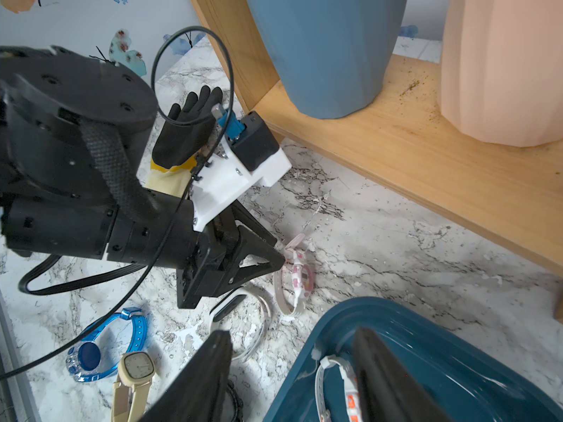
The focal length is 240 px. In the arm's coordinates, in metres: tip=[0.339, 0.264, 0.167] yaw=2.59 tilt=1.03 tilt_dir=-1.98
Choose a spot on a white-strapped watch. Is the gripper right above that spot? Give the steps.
White-strapped watch: at (324, 364)
Going straight down, the gripper lands at: (316, 353)
Error right in the picture: about 0.004 m
Error up in the picture: about -0.006 m
Picture right, in the arm's axes = (cos(yaw), sin(yaw)) = (cos(2.59), sin(2.59)) = (-0.852, 0.524)
Picture up, in the arm's axes = (-sin(yaw), cos(yaw)) = (-0.524, -0.852)
Move = error right * picture right + error up * picture up = 0.004 * (-0.852, 0.524) + (-0.006) * (-0.524, -0.852) = (0.000, 0.007) m
Goal = tip + move = (0.339, 0.264) + (0.000, 0.007) = (0.339, 0.271) m
Length of the move = sqrt(0.000^2 + 0.007^2) = 0.007 m
Lined up (within 0.02 m)? 0.007 < 0.02, so yes
